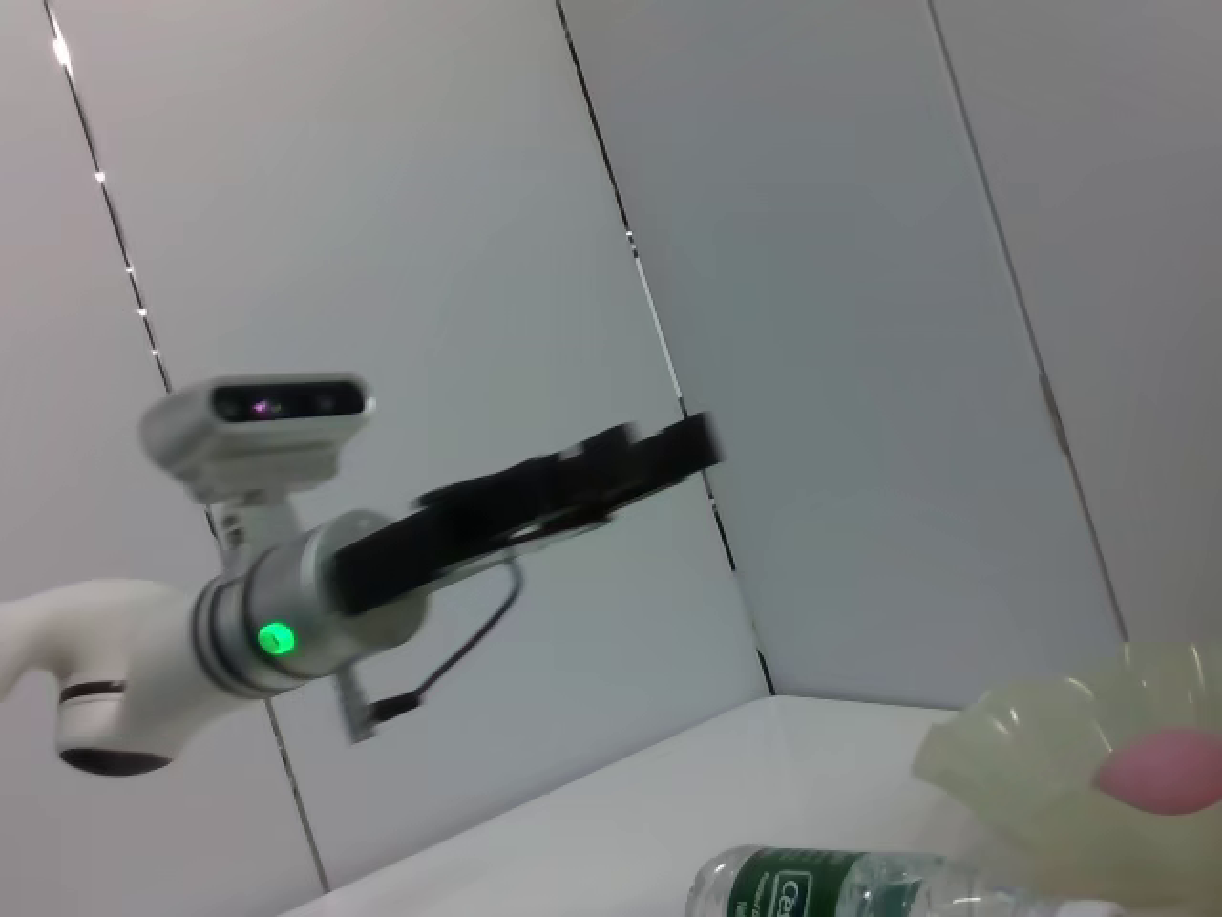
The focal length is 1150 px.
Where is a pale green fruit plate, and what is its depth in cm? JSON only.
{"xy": [1041, 767], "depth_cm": 59.0}
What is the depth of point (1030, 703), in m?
0.619
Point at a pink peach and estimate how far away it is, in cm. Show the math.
Location: (1165, 767)
Opposite edges: (1158, 734), (1158, 812)
Span in the image = 812 - 734 = 78 px
Physical span: about 3.4 cm
Distance from the camera = focal length * physical span / span in the image = 1150 * 3.4 / 78 = 50.1 cm
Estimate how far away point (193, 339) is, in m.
0.862
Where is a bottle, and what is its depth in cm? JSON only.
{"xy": [821, 889], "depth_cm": 44.8}
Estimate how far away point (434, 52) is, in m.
0.959
